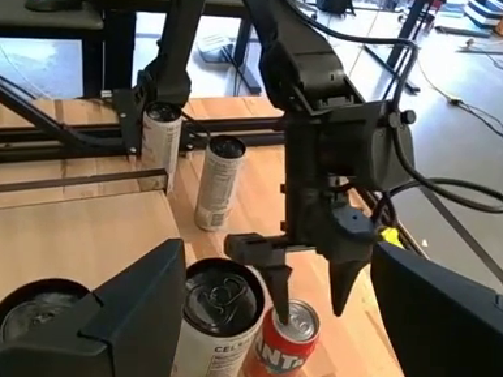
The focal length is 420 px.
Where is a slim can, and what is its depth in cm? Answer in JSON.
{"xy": [226, 146], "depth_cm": 61.2}
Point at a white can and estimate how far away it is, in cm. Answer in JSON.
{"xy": [162, 114], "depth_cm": 63.9}
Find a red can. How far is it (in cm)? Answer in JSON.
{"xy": [284, 345], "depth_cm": 45.0}
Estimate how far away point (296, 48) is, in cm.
40.9
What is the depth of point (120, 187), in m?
0.520
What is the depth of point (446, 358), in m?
0.075
